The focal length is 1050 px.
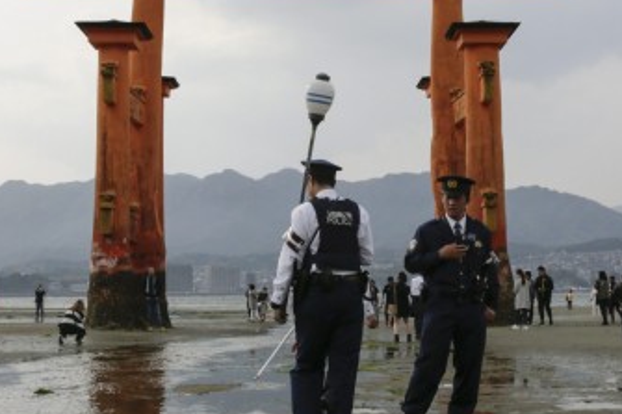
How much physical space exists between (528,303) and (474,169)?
356cm

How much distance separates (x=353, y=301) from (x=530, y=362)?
7400 mm

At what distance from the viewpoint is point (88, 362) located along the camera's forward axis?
531 inches

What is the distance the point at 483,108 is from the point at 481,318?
16.8m

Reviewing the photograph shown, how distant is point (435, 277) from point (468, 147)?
16.6 meters

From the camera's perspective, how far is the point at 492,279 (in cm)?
689

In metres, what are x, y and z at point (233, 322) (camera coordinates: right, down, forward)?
(-2.44, 3.60, 33.06)

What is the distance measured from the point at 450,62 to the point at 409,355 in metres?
11.2

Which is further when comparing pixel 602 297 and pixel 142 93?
pixel 602 297

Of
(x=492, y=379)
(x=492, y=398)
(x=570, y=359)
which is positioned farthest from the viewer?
(x=570, y=359)

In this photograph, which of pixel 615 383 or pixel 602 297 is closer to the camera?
pixel 615 383

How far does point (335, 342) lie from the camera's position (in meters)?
6.13

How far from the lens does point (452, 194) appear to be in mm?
6838

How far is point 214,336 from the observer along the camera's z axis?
21.4 metres

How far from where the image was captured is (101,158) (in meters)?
22.7

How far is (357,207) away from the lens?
20.8 ft

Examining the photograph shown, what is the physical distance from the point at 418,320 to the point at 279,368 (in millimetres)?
4081

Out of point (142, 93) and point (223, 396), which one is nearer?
point (223, 396)

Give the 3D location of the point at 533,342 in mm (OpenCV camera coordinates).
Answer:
(3785, 2301, 17809)

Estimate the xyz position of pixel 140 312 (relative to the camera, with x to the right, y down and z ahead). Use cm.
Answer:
(-375, 232, 2326)

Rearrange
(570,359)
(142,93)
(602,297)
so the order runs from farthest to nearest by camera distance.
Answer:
(602,297), (142,93), (570,359)

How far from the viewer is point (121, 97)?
22868 mm

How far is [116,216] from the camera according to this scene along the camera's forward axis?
22850 mm
